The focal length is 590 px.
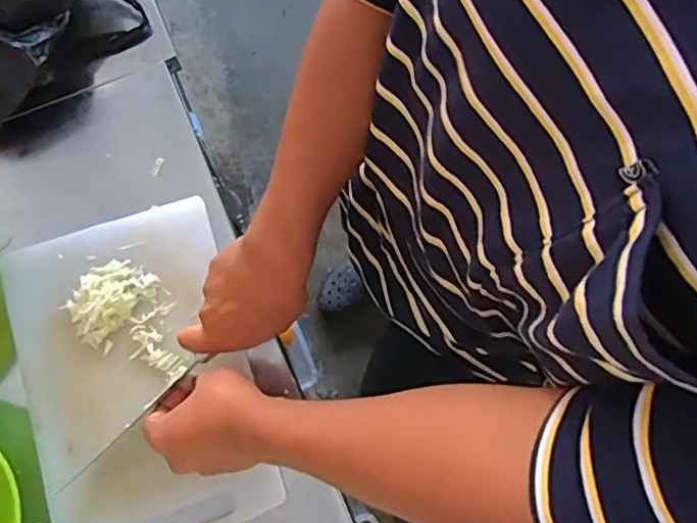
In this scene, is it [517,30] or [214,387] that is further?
[214,387]

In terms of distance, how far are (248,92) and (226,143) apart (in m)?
0.142

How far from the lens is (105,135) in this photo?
588mm

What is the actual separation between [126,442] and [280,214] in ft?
0.866

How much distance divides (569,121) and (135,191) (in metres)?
0.459

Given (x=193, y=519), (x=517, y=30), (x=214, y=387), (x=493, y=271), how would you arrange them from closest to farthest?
(x=517, y=30), (x=493, y=271), (x=214, y=387), (x=193, y=519)

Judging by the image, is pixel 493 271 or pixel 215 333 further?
pixel 215 333

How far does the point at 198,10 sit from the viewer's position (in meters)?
1.393

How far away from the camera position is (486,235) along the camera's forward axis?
333 millimetres

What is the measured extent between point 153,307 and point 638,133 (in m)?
0.467

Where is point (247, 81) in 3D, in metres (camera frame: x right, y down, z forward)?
(-0.252, -0.446, 1.399)

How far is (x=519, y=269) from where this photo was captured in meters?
0.308

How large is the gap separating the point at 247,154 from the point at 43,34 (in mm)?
843

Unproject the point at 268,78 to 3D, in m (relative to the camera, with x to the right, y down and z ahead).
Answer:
(-0.201, -0.456, 1.410)

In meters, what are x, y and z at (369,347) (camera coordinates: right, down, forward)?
(0.041, 0.187, 1.364)

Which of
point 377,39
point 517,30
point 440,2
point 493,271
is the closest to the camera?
point 517,30

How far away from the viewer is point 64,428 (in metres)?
0.547

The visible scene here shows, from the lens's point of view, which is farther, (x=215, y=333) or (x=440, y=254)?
(x=215, y=333)

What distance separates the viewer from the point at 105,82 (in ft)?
1.961

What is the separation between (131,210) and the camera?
1.903ft

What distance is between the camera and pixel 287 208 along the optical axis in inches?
17.07

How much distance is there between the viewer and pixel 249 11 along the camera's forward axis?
4.623 feet
